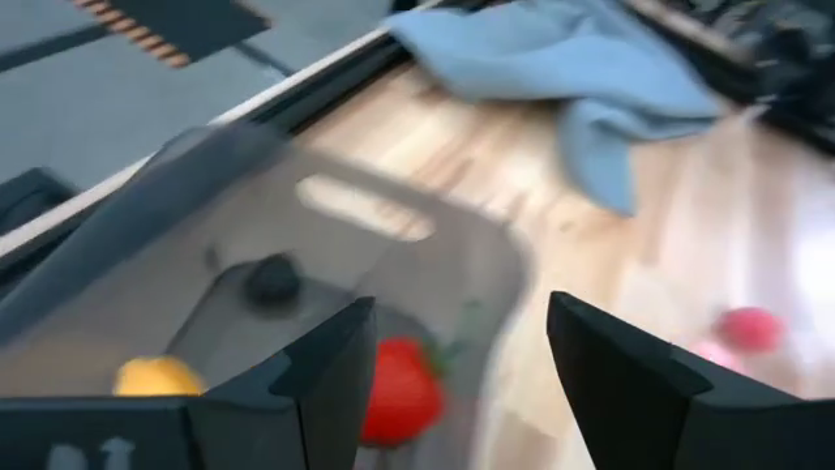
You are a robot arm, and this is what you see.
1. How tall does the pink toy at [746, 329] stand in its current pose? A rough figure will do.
2 cm
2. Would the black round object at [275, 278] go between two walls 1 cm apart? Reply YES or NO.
NO
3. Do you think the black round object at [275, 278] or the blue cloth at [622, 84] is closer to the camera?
The black round object
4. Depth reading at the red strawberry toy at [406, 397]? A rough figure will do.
17 cm
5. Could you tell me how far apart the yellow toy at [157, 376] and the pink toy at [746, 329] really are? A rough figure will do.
32 cm
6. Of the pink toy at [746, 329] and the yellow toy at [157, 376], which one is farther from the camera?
The pink toy
